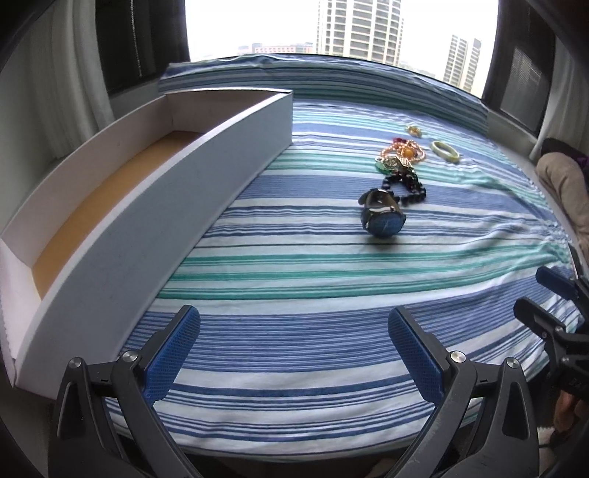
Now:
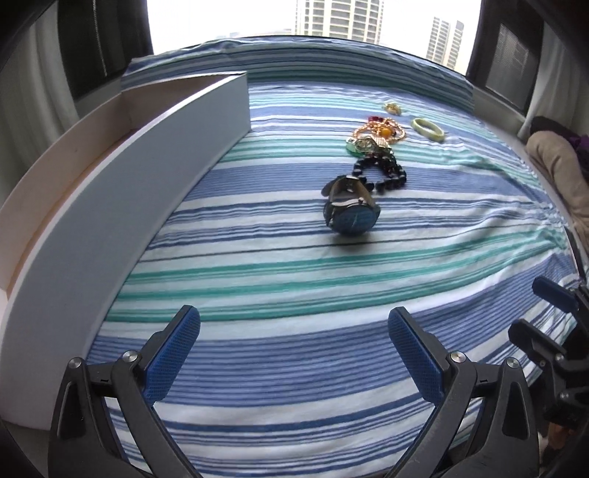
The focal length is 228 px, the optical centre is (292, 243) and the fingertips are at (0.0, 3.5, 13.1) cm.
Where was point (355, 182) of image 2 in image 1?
[385, 194]
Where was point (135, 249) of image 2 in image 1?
[190, 238]
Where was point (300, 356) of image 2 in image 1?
[343, 329]
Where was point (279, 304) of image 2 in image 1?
[326, 287]
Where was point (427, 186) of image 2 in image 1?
[443, 202]
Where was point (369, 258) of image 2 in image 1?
[396, 256]
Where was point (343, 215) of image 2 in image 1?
[377, 220]
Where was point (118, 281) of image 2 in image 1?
[173, 265]
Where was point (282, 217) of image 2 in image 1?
[326, 219]
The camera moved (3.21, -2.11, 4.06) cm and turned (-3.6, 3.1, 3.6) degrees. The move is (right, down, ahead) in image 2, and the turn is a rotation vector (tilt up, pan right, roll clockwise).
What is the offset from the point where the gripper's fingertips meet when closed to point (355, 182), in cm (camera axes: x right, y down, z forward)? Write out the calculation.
Match in image 1: (385, 194)
Lens distortion: too large to triangulate
Depth: about 22.6 cm
Right of the camera: about 6.6 cm
Down from the camera: about -6.4 cm
From the fingertips = (right, down, depth) - fingertips = (6.6, -6.4, 22.6) - (0.0, 3.5, 13.1) = (6.6, -9.9, 9.5) cm
Between the fingers? no
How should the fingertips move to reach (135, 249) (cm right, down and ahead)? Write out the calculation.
Match in image 1: (190, 238)
Lens distortion: too large to triangulate
Depth: about 17.9 cm
Right of the camera: about -14.9 cm
Down from the camera: about 0.5 cm
From the fingertips = (right, down, depth) - fingertips = (-14.9, 0.5, 17.9) - (0.0, 3.5, 13.1) = (-14.9, -3.0, 4.8) cm
Between the fingers? no
